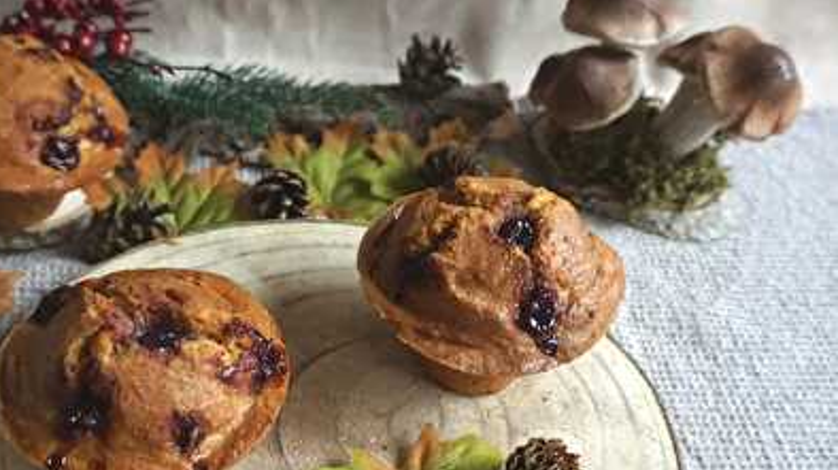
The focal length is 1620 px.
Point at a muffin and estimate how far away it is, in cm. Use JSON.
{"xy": [141, 381], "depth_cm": 47.2}
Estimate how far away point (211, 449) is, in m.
0.48
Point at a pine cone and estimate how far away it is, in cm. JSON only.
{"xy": [124, 228], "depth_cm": 56.9}
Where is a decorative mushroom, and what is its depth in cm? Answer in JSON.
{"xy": [728, 90], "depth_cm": 57.8}
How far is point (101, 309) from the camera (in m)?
0.48
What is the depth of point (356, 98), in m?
0.65
